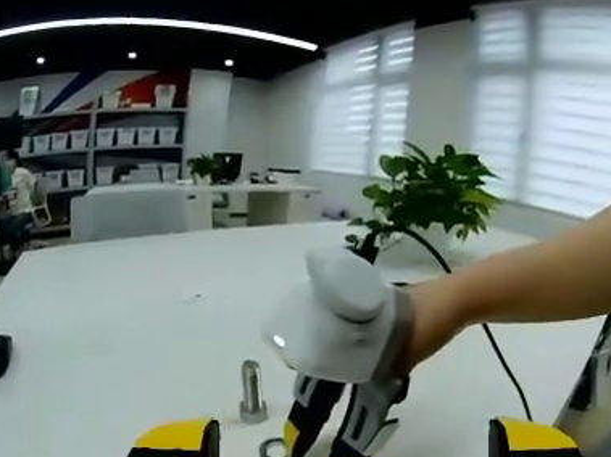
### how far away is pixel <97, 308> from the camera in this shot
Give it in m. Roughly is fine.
0.53 m

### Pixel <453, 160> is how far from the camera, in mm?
881 mm

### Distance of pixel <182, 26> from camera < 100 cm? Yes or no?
no

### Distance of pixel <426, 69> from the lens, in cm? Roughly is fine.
258 cm

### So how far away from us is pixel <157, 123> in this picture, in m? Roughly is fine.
3.67 m

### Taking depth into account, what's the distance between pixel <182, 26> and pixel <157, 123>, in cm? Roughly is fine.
120 cm

